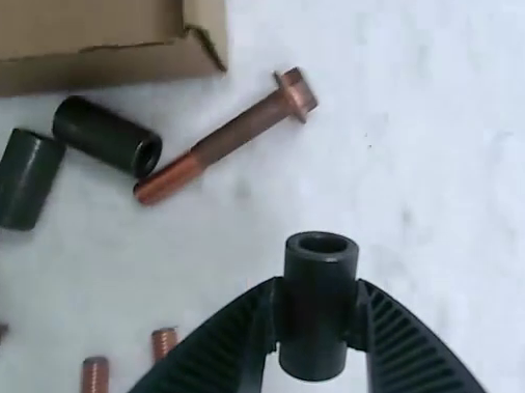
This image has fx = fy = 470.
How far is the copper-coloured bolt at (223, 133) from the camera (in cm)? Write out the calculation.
Physical size ≈ 7.1 cm
Edges: (138, 180), (309, 87)
Size in the image = √((309 - 138)² + (180 - 87)²) = 195 px
Distance = focal length · physical size / size in the image = 470 · 7.1 / 195 = 17.1 cm
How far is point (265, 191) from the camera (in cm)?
17.6
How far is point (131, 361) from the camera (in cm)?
17.9
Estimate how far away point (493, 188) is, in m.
0.17
